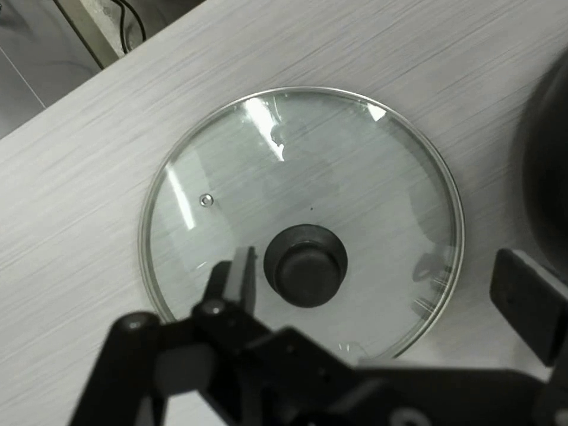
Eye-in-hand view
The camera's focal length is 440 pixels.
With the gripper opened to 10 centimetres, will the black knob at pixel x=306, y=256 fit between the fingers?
Yes
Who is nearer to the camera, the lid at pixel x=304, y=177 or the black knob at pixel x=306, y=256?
The black knob
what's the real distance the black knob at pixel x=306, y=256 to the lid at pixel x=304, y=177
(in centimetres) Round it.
8 centimetres
